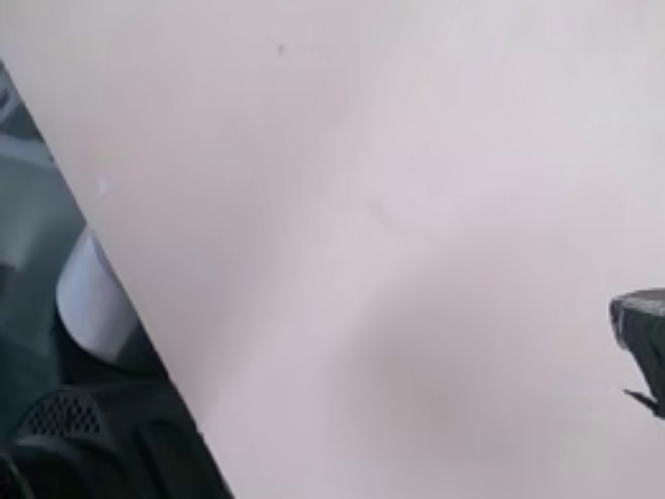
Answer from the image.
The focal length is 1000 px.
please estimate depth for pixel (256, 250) Around 19.1 cm.
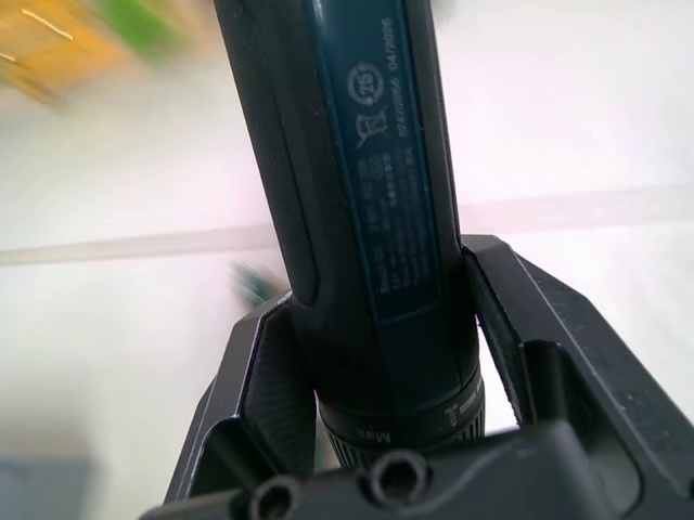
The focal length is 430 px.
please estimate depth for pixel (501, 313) Around 6.2 cm.
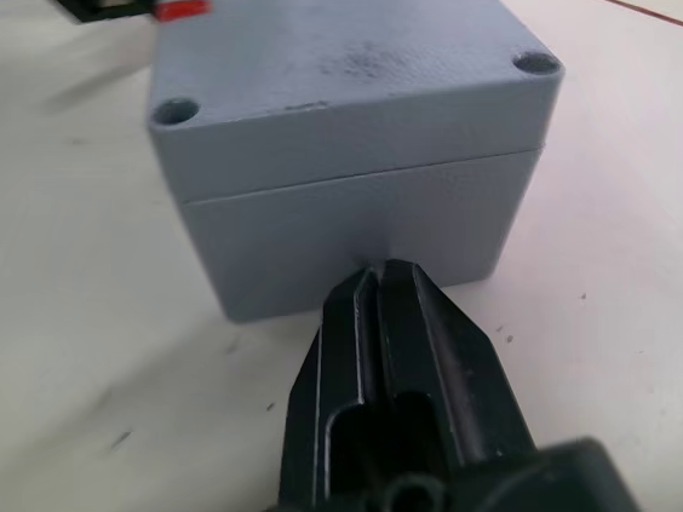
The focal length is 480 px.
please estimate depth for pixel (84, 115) Around 16.4 cm.
